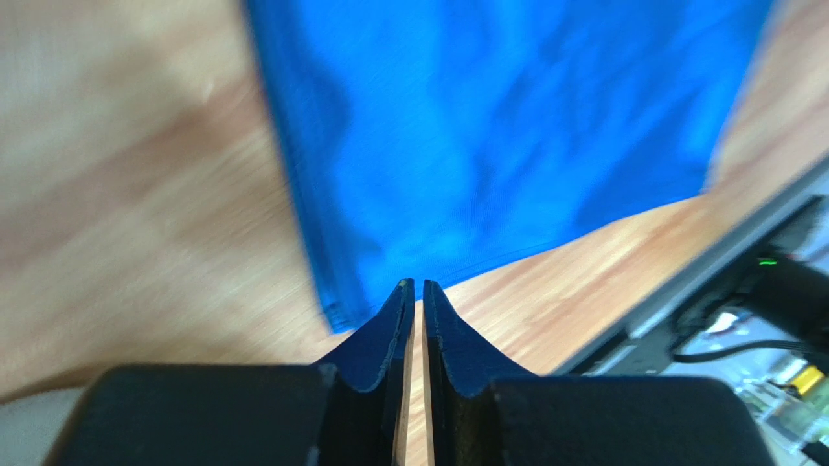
the cloth at pixel column 496, row 122 sideways distance from gripper: 3 cm right
the cloth at pixel column 496, row 122 axial distance ahead of gripper: 6 cm
